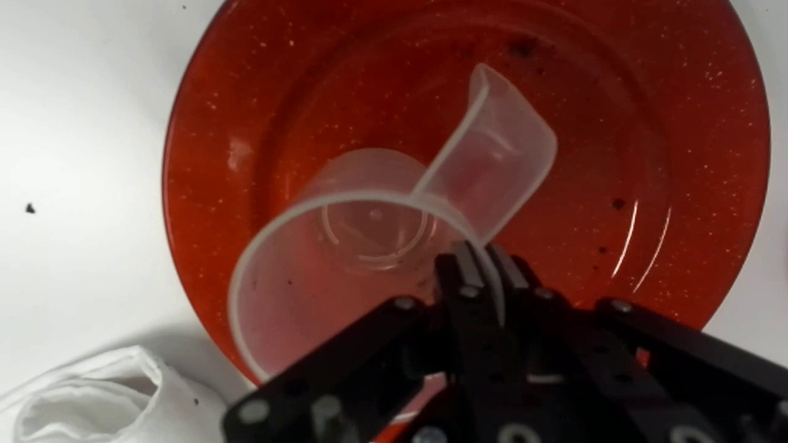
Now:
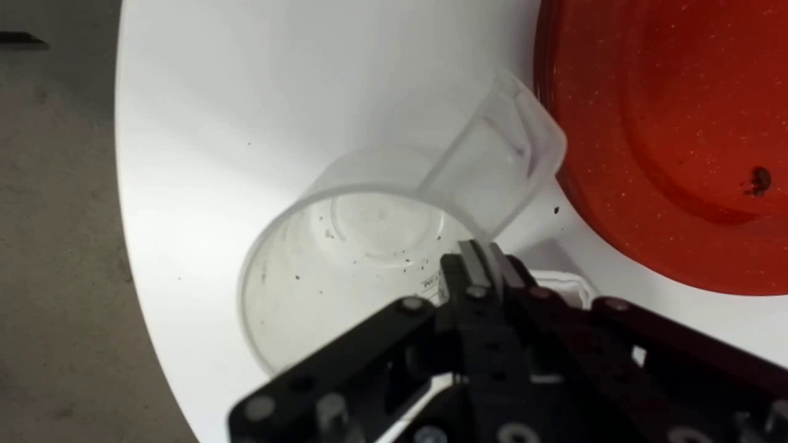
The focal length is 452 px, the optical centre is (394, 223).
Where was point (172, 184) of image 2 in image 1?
out of view
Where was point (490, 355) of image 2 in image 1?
on the gripper
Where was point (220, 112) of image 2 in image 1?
out of view
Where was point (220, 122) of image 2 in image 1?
out of view
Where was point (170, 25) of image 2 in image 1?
out of view
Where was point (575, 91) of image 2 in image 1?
[193, 195]
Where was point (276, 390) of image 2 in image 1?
on the gripper
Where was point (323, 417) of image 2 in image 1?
on the gripper
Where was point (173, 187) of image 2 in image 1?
out of view
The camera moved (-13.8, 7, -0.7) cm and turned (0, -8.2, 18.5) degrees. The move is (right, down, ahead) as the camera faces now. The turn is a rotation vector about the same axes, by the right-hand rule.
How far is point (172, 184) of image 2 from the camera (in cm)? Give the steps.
Match in image 1: out of view, so can't triangulate
Depth ~ 25.7 cm
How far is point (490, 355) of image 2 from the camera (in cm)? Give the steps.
Match in image 1: it moves with the camera, so can't triangulate
Depth ~ 9.6 cm
